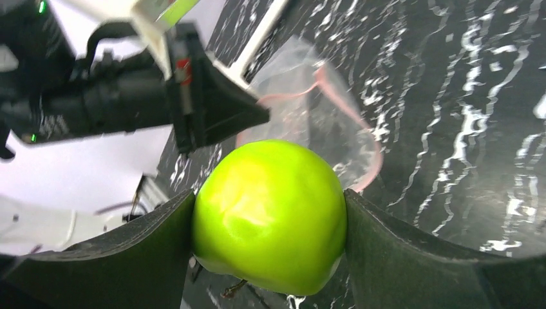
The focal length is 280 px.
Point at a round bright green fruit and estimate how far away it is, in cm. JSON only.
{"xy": [270, 226], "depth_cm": 10.7}
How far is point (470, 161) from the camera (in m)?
0.29
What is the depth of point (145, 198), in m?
0.81
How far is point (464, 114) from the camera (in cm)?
31.0
